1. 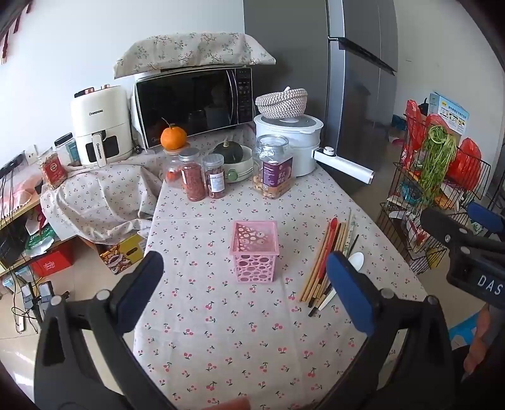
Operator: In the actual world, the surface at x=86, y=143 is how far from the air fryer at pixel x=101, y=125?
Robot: About 8.9 cm
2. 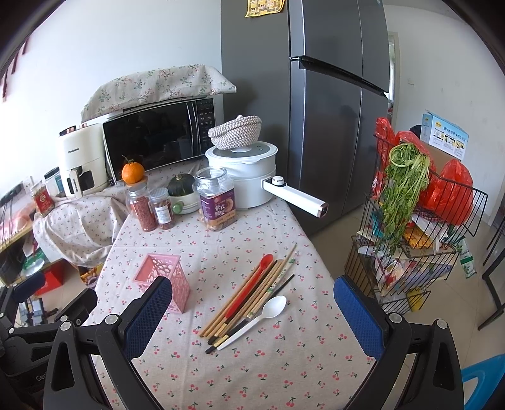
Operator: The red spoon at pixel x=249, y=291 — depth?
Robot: About 38.2 cm
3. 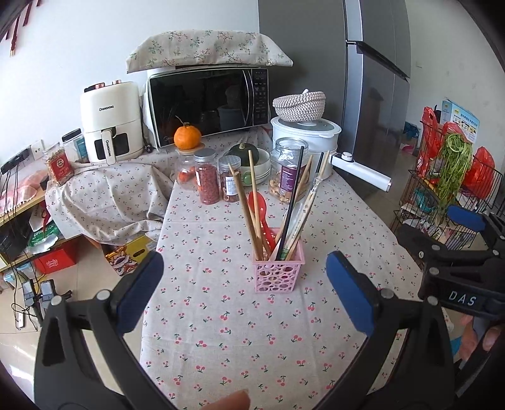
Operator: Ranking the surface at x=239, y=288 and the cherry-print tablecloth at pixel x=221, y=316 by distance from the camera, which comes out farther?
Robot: The surface at x=239, y=288
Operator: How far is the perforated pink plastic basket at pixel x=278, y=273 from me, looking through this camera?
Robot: About 28.2 cm
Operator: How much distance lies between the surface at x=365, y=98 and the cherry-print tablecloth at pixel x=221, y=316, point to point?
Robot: About 79.0 cm
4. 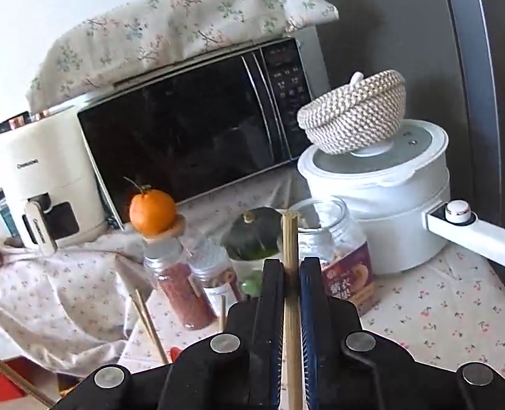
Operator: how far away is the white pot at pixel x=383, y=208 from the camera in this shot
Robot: About 47.7 cm
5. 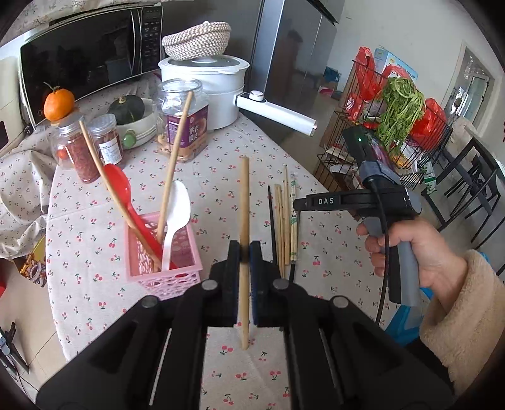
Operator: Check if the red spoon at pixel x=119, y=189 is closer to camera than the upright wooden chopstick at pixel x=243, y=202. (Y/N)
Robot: N
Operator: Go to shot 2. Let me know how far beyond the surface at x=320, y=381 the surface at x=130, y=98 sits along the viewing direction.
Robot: About 23.9 cm
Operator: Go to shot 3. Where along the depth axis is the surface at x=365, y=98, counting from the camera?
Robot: About 53.8 cm
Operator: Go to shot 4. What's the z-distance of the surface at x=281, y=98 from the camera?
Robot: About 70.2 cm
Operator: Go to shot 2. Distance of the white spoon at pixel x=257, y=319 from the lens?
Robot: About 32.4 cm
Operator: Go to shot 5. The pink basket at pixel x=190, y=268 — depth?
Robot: About 16.6 cm
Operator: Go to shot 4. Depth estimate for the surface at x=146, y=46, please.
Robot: About 59.5 cm
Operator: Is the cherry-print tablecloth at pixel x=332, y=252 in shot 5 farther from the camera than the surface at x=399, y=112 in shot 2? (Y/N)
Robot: N
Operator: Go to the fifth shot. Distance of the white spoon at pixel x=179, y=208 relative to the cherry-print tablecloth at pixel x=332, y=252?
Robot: About 26.1 cm
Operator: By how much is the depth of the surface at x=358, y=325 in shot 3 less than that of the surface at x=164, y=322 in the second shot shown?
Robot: 25.6 cm
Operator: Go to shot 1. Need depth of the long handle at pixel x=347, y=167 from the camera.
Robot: About 50.3 cm
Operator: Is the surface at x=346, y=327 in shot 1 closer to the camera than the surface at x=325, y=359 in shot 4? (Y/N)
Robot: N
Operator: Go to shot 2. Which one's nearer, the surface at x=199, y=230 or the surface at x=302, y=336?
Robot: The surface at x=302, y=336
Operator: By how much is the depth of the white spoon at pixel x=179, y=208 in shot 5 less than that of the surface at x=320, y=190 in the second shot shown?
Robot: 61.5 cm
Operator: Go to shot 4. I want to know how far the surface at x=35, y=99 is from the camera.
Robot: About 54.3 cm
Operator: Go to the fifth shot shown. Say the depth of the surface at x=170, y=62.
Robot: About 37.0 cm
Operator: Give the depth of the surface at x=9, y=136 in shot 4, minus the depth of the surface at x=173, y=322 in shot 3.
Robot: 38.8 cm
